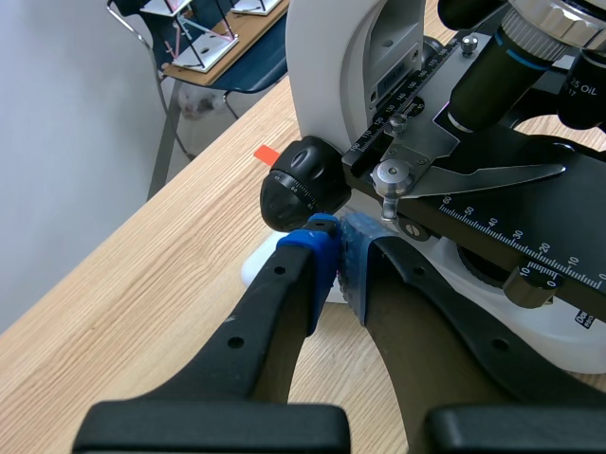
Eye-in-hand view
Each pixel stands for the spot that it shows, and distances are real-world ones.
- measured distance the spot at pixel <343, 330> to the spot at pixel <105, 71>: 1.364 m
- the spot at pixel <152, 43> depth from viewpoint: 1.211 m
- nearest to cam (the spot at pixel <105, 71>|the microscope near <342, 56>): the microscope near <342, 56>
- Distance (the microscope near <342, 56>, the spot at pixel <190, 15>): 1.278 m
- lens-to-spot at pixel <166, 156> distance: 1.544 m
- farther from viewpoint the spot at pixel <343, 330> vs the spot at pixel <190, 15>: the spot at pixel <190, 15>
